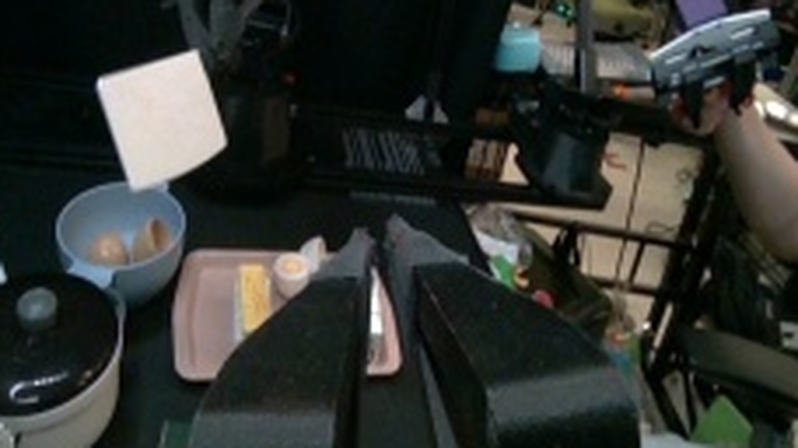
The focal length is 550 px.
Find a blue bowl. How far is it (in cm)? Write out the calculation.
Location: (120, 239)
Opposite edges: (68, 205), (179, 264)
Size in pixels = √((179 - 68)² + (264 - 205)²) = 126 px
True size ≈ 10.7 cm
Distance = focal length × true size / size in pixels = 550 × 10.7 / 126 = 46.7 cm
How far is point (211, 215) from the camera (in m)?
0.56
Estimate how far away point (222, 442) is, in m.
0.07
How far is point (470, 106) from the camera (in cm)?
73.0
